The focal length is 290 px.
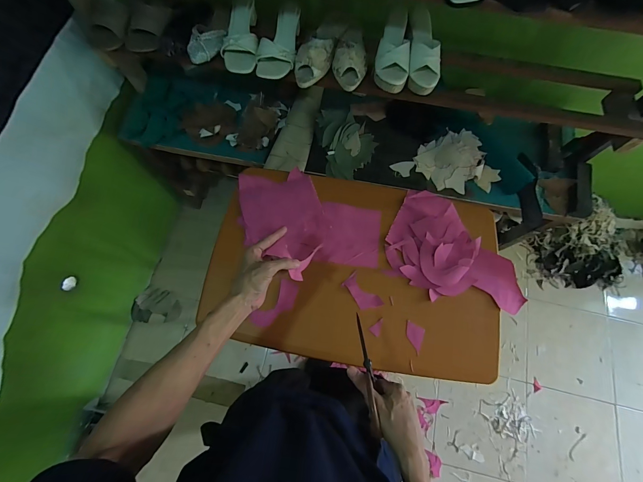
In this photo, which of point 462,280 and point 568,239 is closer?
point 462,280

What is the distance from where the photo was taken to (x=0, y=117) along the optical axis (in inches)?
25.73

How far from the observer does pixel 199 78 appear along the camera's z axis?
1.056m

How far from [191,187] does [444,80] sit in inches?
45.07

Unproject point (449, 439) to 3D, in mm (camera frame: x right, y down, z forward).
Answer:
(542, 839, 1226)

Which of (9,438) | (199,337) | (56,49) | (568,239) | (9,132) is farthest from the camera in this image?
(568,239)

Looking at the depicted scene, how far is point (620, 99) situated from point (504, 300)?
27.18 inches

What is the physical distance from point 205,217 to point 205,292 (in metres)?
0.888

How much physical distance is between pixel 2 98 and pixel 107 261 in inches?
23.79

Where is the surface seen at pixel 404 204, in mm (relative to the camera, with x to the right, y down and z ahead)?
(230, -101, 804)

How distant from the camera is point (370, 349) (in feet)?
2.223

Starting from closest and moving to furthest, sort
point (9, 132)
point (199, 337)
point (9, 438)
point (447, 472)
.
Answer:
point (199, 337) → point (9, 132) → point (9, 438) → point (447, 472)

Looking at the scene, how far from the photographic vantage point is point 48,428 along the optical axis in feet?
3.141

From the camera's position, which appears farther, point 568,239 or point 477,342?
point 568,239

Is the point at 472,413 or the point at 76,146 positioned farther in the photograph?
the point at 472,413

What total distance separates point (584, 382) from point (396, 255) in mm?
1251

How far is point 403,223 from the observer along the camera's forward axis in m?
0.780

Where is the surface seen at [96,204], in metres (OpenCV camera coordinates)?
(-0.763, -0.124, 0.984)

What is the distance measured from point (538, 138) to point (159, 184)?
146.9 cm

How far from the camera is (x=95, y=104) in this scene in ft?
2.992

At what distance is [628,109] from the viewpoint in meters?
0.807

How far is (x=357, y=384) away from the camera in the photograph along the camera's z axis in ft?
1.524

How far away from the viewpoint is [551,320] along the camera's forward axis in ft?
4.546
